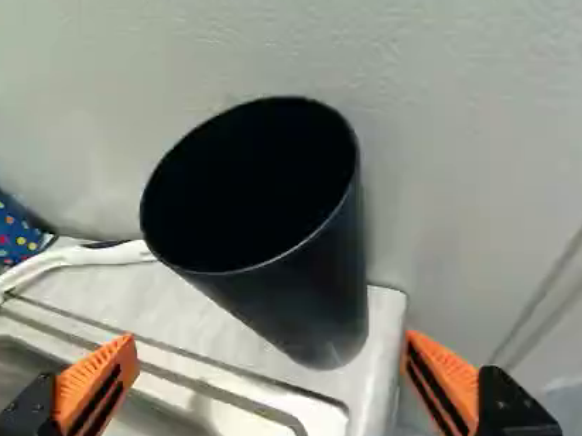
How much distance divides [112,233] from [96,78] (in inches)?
9.06

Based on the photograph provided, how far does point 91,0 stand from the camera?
0.150 meters

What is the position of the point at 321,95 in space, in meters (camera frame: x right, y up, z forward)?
(0.012, 0.051, 0.151)

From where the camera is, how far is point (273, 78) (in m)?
0.152

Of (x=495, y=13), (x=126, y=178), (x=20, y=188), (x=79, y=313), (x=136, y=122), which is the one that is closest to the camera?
(x=495, y=13)

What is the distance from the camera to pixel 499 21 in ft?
0.368

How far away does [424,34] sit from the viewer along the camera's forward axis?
121 millimetres

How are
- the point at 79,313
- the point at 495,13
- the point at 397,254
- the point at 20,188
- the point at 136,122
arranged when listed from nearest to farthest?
1. the point at 495,13
2. the point at 136,122
3. the point at 397,254
4. the point at 79,313
5. the point at 20,188

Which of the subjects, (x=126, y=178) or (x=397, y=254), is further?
(x=126, y=178)

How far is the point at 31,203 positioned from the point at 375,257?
1.305 ft

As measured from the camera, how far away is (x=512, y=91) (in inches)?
4.98

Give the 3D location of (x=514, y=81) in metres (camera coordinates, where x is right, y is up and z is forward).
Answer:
(0.074, 0.044, 0.124)

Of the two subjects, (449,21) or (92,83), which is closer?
(449,21)

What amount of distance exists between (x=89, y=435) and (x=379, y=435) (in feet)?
0.569

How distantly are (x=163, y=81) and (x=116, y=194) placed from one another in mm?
157

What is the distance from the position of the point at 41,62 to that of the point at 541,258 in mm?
293

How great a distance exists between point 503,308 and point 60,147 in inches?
13.70

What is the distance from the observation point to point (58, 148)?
0.262 metres

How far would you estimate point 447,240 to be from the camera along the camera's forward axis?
19.9 centimetres

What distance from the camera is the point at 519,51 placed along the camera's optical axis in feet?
0.382

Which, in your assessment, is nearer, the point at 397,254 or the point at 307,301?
the point at 307,301

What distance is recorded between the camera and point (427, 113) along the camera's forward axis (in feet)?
0.468

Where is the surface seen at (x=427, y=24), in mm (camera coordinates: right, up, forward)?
(43, 60, 119)
